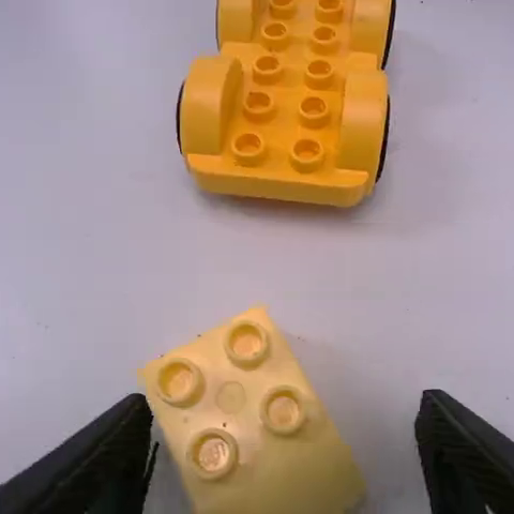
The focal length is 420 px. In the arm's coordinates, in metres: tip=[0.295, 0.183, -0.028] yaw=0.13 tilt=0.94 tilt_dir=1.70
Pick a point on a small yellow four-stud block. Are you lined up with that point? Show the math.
Small yellow four-stud block: pixel (235, 399)
Spot straight below the gripper: (287, 416)
Error right in the image ≈ -0.011 m
Error up in the image ≈ 0.002 m
Image right, in the arm's axes = (cos(yaw), sin(yaw)) = (cos(0.13), sin(0.13)) = (0.992, 0.130)
Image up, in the arm's axes = (-sin(yaw), cos(yaw)) = (-0.130, 0.992)
Move = error right × image right + error up × image up = -0.011 × (0.992, 0.130) + 0.002 × (-0.130, 0.992) = (-0.011, 0.001) m
New position = tip + move = (0.295, 0.183) + (-0.011, 0.001) = (0.284, 0.184) m
Distance to move = √((-0.011)² + 0.001²) = 0.011 m
Lined up (within 0.02 m)? 0.011 < 0.02, so yes
